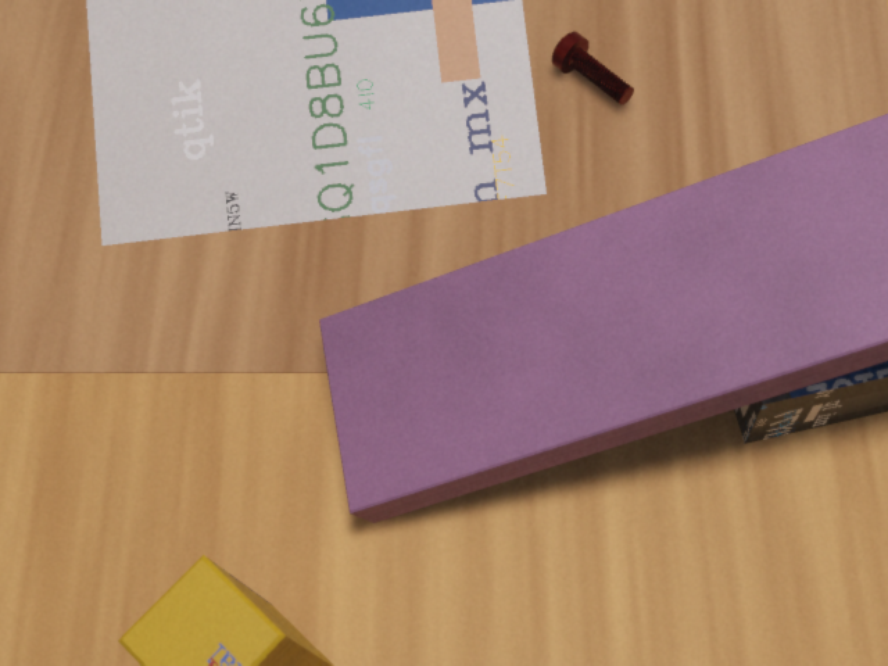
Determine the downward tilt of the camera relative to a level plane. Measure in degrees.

About 65 deg

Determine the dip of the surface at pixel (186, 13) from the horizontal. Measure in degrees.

About 15 deg

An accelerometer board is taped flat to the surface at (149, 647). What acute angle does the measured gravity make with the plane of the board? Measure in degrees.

About 90 deg

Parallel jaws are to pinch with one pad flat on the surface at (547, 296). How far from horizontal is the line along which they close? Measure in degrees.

About 73 deg

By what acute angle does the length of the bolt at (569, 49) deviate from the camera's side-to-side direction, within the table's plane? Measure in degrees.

About 47 deg

